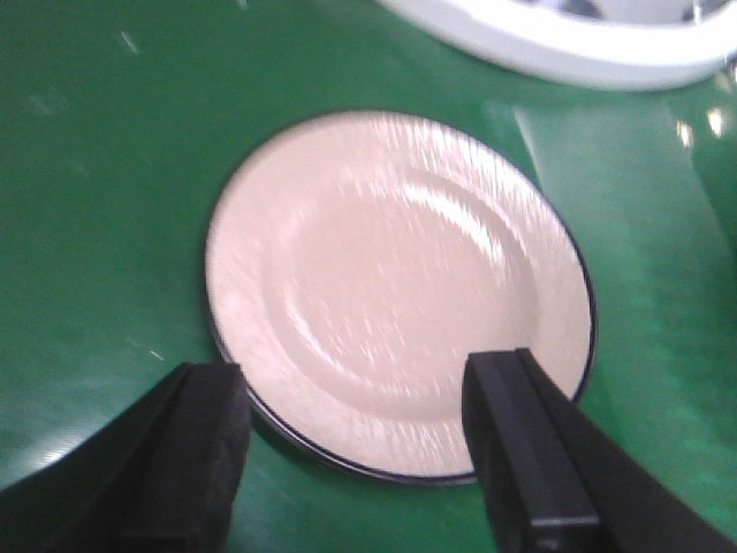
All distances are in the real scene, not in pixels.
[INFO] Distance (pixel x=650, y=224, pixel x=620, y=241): 3.7 centimetres
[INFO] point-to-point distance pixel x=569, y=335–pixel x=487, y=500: 25.2 centimetres
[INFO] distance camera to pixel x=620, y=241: 42.5 centimetres
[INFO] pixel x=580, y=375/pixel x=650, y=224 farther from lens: pixel x=650, y=224
